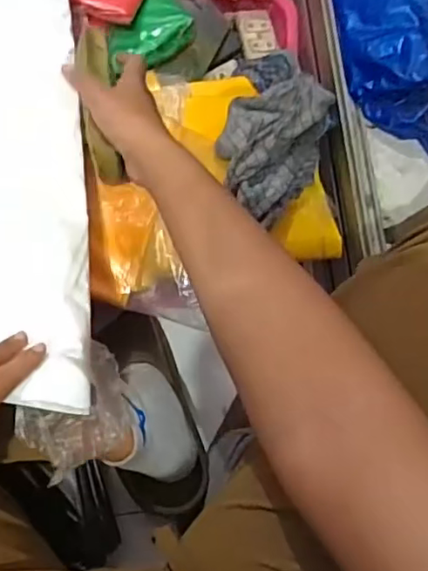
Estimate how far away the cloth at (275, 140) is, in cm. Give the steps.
Edge pixels: (293, 58), (254, 218)
Physical size ≈ 15.8 cm
Size in pixels = √((293 - 254)² + (218 - 58)²) = 165 px
Focal length ≈ 590 px
Distance = focal length · physical size / size in pixels = 590 · 15.8 / 165 = 56.5 cm
